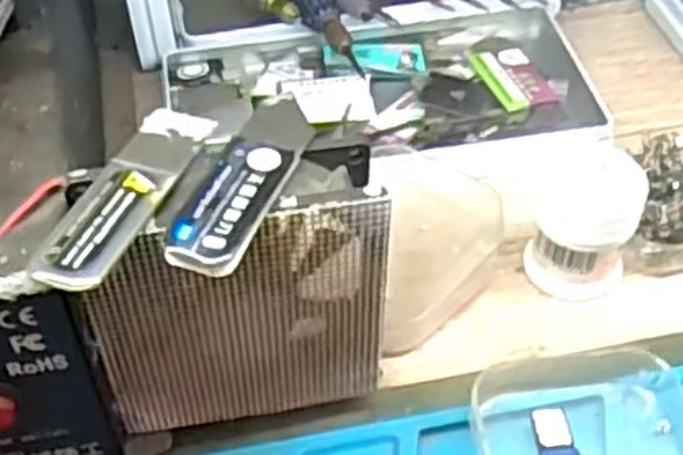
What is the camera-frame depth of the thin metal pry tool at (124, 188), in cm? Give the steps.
Edges: (189, 113), (52, 288)
True size across the line of sight ~ 5.4 cm
Size in pixels = sqrt((189 - 52)**2 + (288 - 113)**2) = 222 px
Focal length ~ 890 px
Distance = focal length * true size / size in pixels = 890 * 5.4 / 222 = 21.6 cm
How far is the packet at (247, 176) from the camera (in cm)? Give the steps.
Edges: (291, 97), (187, 271)
True size across the line of sight ~ 5.0 cm
Size in pixels = sqrt((291 - 187)**2 + (271 - 97)**2) = 203 px
Distance = focal length * true size / size in pixels = 890 * 5.0 / 203 = 21.9 cm
